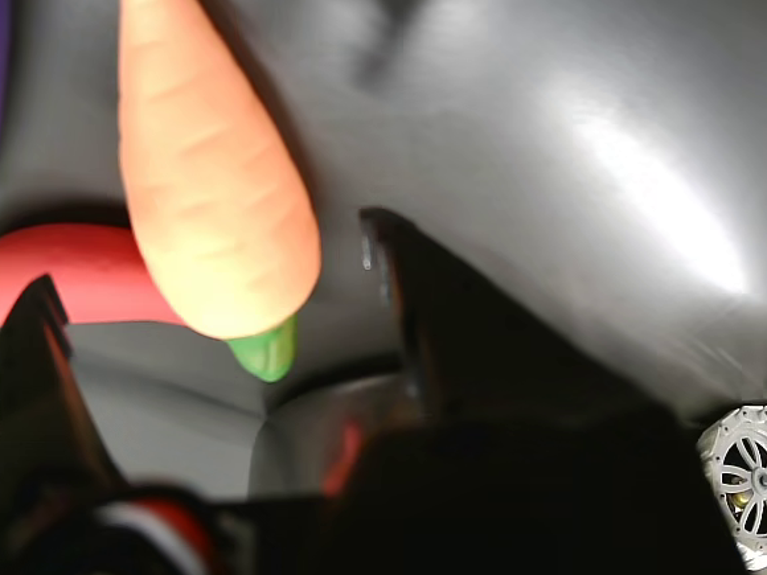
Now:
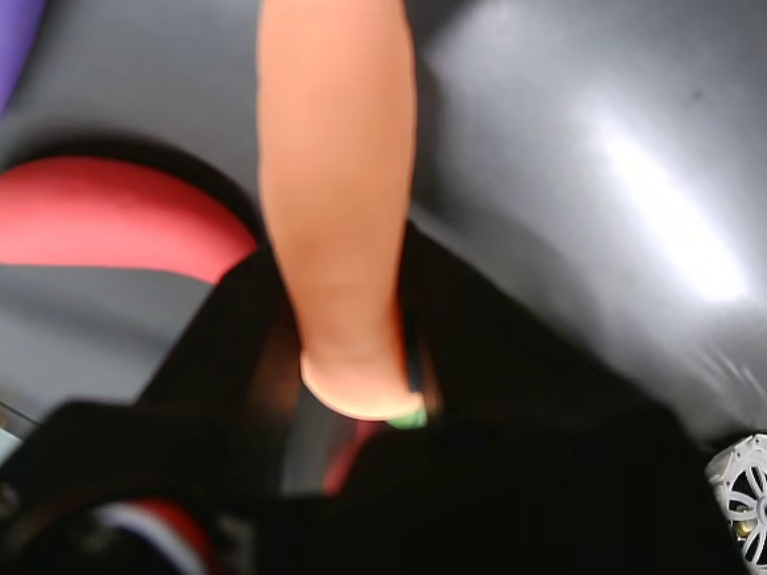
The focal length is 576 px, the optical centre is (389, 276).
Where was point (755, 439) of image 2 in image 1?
[742, 411]
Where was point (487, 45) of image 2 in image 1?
[415, 85]
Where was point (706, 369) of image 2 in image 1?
[680, 352]
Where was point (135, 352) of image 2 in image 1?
[133, 391]
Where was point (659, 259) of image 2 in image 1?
[613, 258]
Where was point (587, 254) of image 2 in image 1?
[541, 262]
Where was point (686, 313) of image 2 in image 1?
[650, 304]
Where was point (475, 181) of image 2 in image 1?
[423, 209]
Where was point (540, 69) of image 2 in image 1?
[468, 100]
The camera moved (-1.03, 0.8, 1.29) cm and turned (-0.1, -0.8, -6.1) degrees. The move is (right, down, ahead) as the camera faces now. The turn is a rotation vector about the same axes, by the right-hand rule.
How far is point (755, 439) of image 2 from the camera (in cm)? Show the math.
Match in image 1: (742, 411)
Lens distortion: too large to triangulate
Depth ≈ 29.3 cm
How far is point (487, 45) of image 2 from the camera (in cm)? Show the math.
Match in image 1: (415, 85)
Lens distortion: too large to triangulate
Depth ≈ 13.1 cm
